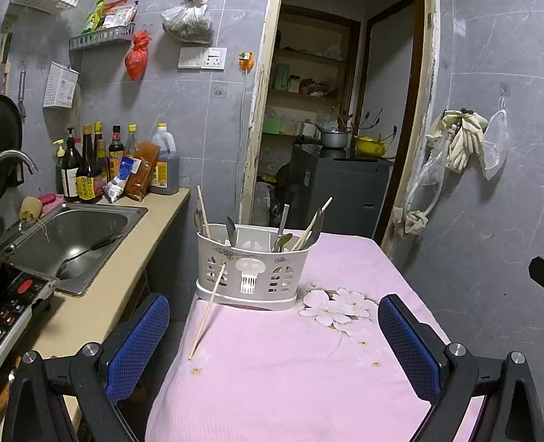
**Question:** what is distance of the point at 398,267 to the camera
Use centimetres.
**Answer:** 121.1 cm

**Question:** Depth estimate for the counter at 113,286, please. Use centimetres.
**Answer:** 40.3 cm

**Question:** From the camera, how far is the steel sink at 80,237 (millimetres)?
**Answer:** 667 mm

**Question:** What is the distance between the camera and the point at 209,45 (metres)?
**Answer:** 0.728 m

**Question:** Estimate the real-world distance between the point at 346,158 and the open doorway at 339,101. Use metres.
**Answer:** 0.900 m

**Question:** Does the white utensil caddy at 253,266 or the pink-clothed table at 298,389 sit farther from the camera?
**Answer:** the white utensil caddy

